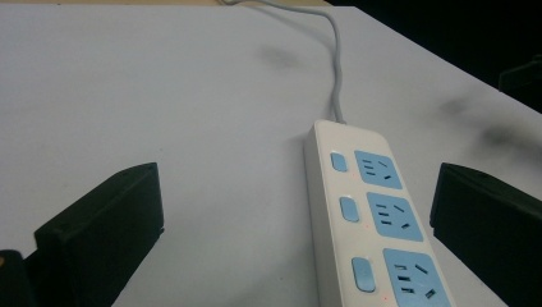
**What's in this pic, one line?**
A white and blue power strip with a grey cable on a pale surface, seen between two dark gripper jaws.

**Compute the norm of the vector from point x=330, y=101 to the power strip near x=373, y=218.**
17.9 cm

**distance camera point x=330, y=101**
32.6 cm

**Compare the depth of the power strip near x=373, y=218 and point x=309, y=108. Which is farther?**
Point x=309, y=108

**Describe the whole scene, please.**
A white power strip with light blue sockets and switches lies on a pale surface, with its bottom end cut off by the frame. A grey cable runs from its far end toward the top of the photo. Dark gripper jaws show at the left and right edges, and the upper right corner is black.

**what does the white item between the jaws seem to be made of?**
Hard plastic

